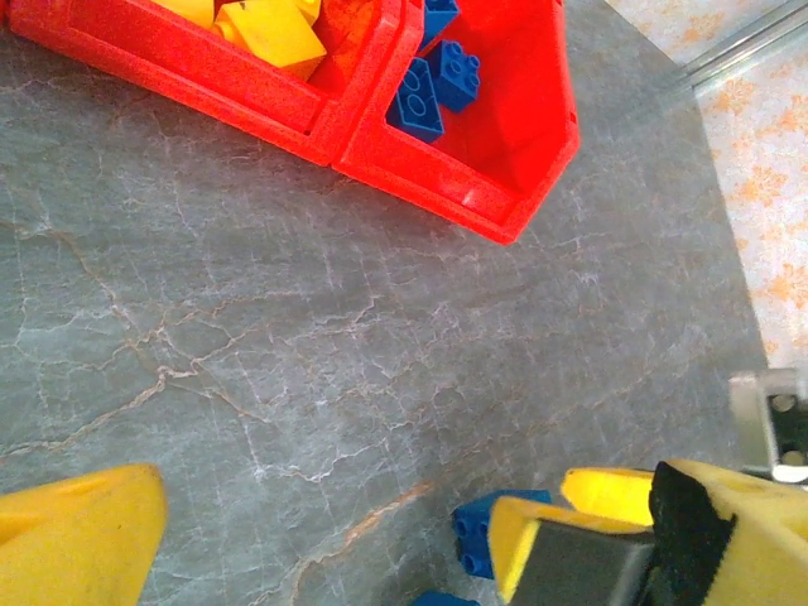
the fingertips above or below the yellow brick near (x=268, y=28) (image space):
below
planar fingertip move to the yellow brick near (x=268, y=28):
left by 0.060 m, up by 0.087 m
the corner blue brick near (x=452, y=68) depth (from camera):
0.305 m
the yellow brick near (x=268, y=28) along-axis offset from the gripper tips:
0.175 m
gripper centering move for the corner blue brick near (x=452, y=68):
right by 0.028 m, up by 0.070 m
